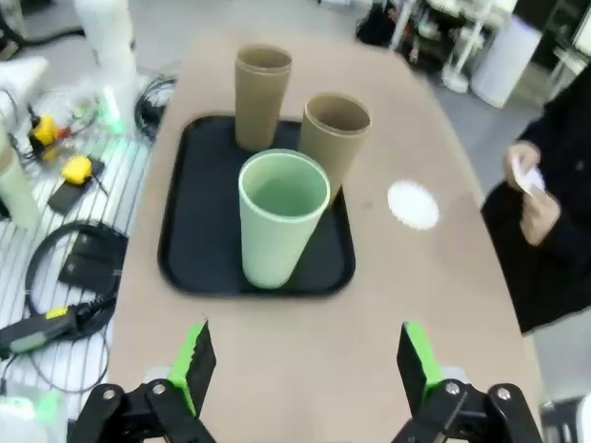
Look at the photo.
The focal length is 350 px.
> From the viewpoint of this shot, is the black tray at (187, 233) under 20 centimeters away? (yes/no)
No
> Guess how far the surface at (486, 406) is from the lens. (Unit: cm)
8.3 centimeters
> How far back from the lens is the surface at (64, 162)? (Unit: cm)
67.2 centimeters
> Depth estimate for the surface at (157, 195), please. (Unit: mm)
489 millimeters
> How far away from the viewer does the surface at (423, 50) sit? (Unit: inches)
108.7 inches
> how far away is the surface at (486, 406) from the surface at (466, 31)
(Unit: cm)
324.5 centimeters
